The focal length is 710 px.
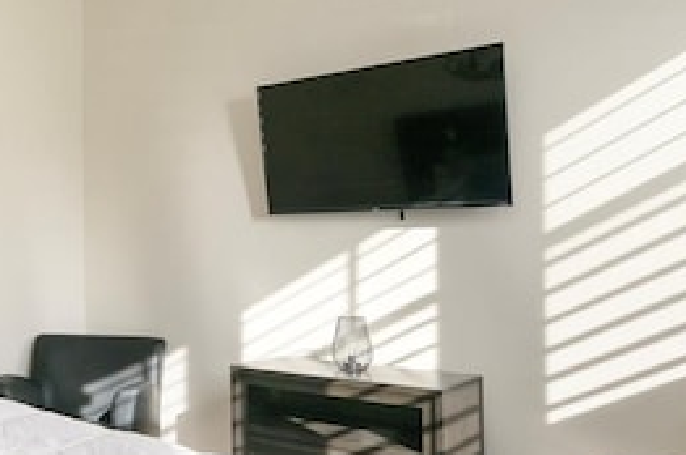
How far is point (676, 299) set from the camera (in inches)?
104

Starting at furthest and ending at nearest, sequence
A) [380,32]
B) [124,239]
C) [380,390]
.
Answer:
[124,239] > [380,32] > [380,390]

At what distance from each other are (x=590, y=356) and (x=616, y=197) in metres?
0.55

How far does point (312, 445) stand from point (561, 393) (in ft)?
2.91

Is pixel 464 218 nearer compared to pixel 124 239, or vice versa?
pixel 464 218

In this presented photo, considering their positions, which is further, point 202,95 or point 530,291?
point 202,95

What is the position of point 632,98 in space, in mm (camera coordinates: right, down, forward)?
(900, -424, 2717)

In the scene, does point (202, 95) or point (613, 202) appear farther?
point (202, 95)

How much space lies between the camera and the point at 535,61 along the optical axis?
2.85 metres

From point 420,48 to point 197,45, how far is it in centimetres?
113

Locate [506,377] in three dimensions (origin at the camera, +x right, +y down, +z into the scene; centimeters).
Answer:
(56, 56, 285)

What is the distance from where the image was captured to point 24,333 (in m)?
3.36

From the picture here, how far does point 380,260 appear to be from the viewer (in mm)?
3088

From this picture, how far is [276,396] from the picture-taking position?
2.86 metres

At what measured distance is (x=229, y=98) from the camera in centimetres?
342

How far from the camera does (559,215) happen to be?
9.17 feet

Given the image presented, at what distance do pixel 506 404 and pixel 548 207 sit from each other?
73 centimetres

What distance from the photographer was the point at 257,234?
335 centimetres

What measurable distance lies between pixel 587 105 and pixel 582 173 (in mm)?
234

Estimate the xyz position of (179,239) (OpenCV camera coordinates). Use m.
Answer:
(-0.84, 0.06, 3.51)

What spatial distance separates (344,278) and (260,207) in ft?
1.74

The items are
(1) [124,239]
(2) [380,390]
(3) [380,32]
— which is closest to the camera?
(2) [380,390]

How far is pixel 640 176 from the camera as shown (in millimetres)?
2697
